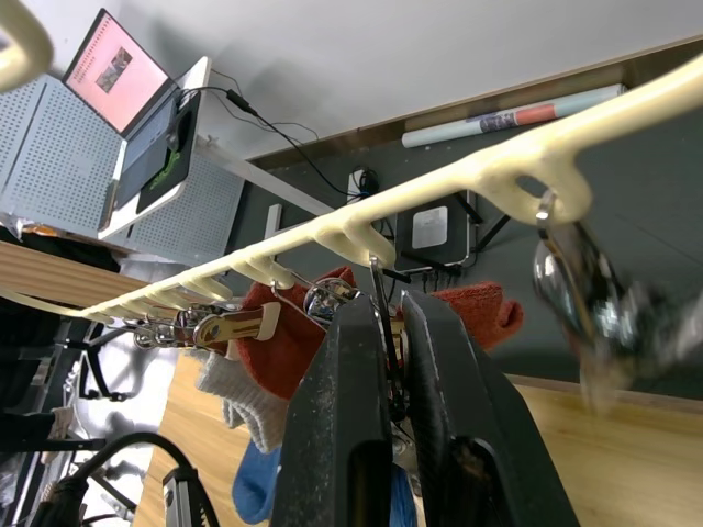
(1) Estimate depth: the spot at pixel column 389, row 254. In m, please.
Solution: The camera is 0.100 m from the spot at pixel column 389, row 254.
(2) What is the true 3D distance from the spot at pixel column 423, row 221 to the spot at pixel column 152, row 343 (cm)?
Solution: Best guess: 100.6 cm.
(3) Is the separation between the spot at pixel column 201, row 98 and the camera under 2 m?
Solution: Yes.
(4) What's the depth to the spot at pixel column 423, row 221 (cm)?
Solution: Its depth is about 111.0 cm.
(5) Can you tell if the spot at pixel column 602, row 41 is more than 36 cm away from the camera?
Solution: Yes.
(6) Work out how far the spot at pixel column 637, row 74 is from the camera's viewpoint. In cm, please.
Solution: Estimated at 92.0 cm.
